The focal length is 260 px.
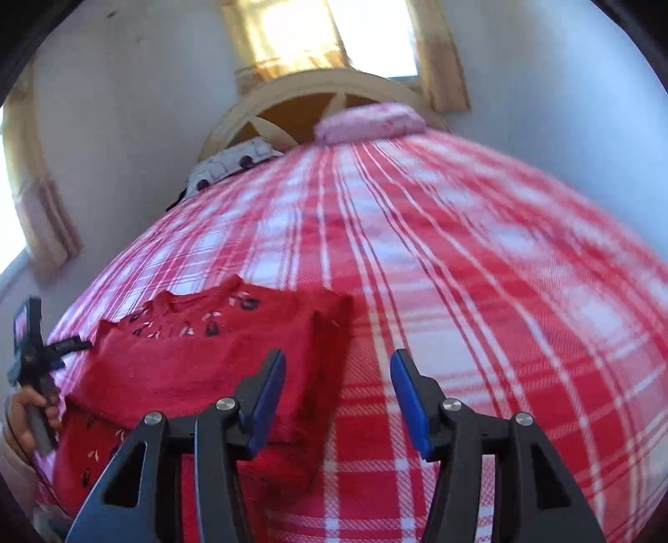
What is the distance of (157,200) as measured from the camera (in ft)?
5.684

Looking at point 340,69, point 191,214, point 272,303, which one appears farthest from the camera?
point 340,69

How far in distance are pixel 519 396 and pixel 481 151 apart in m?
0.826

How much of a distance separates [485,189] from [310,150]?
99.9 centimetres

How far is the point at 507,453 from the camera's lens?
0.054 metres

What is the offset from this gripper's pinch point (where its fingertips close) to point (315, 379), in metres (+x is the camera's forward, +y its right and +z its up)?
(0.024, -0.014, -0.021)

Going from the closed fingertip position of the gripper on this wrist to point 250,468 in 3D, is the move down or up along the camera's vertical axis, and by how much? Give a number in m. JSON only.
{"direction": "down", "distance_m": 0.069}

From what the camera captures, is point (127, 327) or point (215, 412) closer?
point (215, 412)

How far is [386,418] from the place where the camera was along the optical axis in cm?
14.5

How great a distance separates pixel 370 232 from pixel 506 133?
6.094ft

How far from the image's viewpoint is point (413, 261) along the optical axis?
277 mm

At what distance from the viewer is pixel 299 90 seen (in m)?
1.292

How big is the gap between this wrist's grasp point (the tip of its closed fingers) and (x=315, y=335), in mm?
46

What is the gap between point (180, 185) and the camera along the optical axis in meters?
1.687

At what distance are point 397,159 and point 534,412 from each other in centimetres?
74.9

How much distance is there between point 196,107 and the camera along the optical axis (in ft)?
4.364

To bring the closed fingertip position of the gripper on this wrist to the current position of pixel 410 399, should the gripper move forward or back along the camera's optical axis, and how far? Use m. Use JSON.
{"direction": "back", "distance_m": 0.046}

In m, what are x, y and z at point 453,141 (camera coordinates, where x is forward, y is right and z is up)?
(0.835, 0.474, 0.592)

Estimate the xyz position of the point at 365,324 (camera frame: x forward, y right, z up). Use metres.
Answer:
(0.215, 0.025, -0.031)

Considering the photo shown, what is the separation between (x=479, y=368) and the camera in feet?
0.501

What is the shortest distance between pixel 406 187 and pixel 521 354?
41.0cm

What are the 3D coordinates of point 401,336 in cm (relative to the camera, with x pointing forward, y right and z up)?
(19.6, 5.1, -3.8)

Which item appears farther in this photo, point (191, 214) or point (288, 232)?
point (191, 214)

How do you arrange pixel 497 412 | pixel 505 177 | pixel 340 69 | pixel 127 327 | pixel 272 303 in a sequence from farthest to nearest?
1. pixel 340 69
2. pixel 505 177
3. pixel 127 327
4. pixel 272 303
5. pixel 497 412

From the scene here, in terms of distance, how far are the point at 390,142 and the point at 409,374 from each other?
1104 millimetres

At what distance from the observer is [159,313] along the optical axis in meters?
0.314

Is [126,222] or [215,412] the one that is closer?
[215,412]
